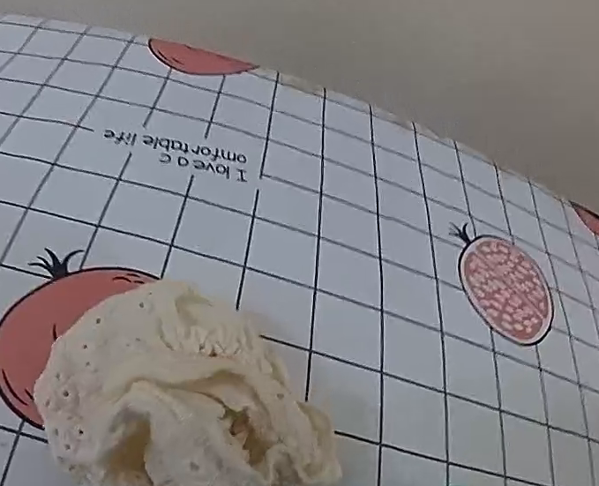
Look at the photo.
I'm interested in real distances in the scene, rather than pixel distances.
The distance of point (309, 337) from point (526, 261) is about 154 mm.
Relative to the camera, point (499, 86) sits at a depth of 391 mm.
The depth of point (20, 377) is 146 mm.
Point (309, 337) lies at roughly 195 mm from the camera.
The depth of point (299, 258) is 220 mm.
Depth-wise, of point (526, 261) and point (449, 6), the nearer is point (526, 261).
The z-distance from the camera to point (299, 8) is 367 mm.
Point (299, 258) lies at a distance from point (20, 377) of about 117 mm.
